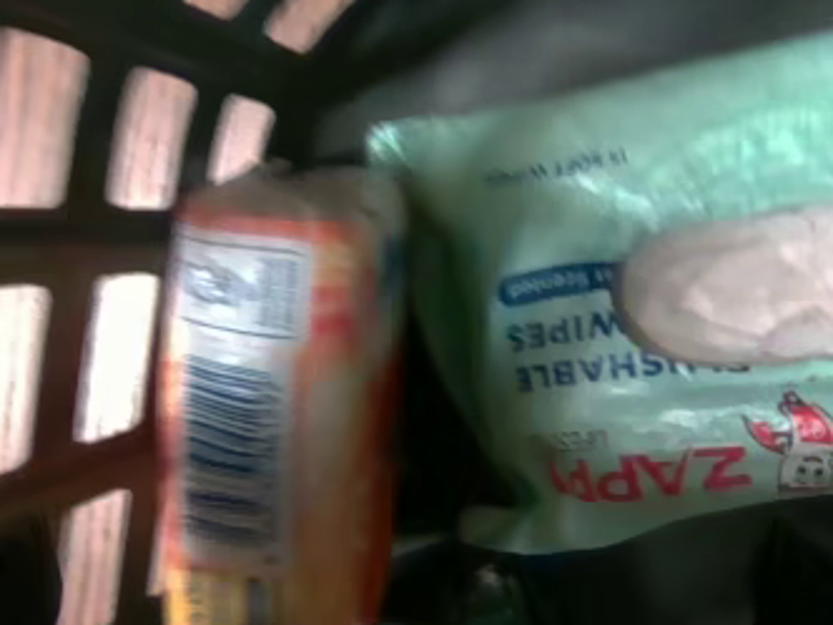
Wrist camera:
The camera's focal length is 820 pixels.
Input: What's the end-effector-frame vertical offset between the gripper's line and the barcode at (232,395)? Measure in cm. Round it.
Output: up 1 cm
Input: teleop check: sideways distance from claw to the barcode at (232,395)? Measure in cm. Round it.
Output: left 2 cm
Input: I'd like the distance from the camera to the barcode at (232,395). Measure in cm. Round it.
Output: 11 cm
